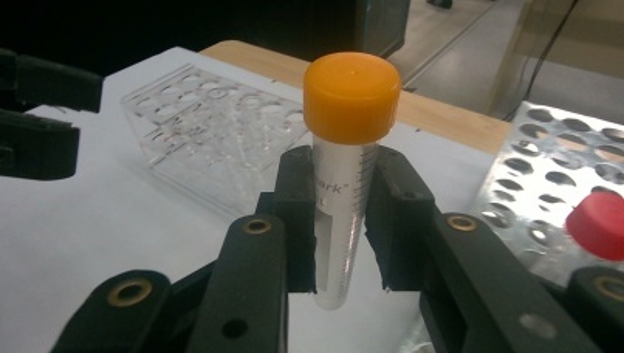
Q: From this vantage point, how far off is the orange cap at <349, 138> in inches?
A: 2.5 inches from the camera.
Q: Estimate the distance from the camera to the surface at <31, 79>. Measure in inches.
A: It's roughly 7.4 inches from the lens.
Q: Find the distance between the red cap at <606, 225> and the camera. Measure in inches.
A: Around 4.0 inches.
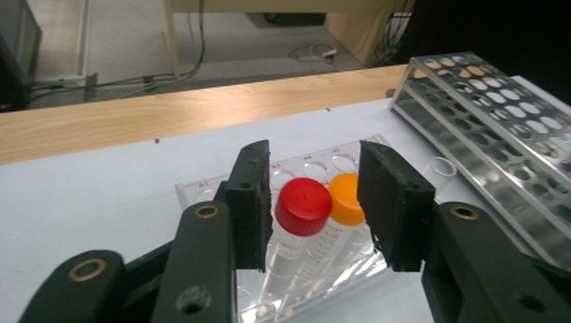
Q: From this vantage point, how far off is the orange-capped tube at <345, 202> in inches?
A: 4.6 inches from the camera.
Q: Estimate the distance from the camera to the red-capped tube at <302, 216>. Measure in inches.
A: It's roughly 4.1 inches from the lens.
Q: Find the distance between the surface at <166, 82> and the camera. Measure in inches.
A: Around 59.3 inches.
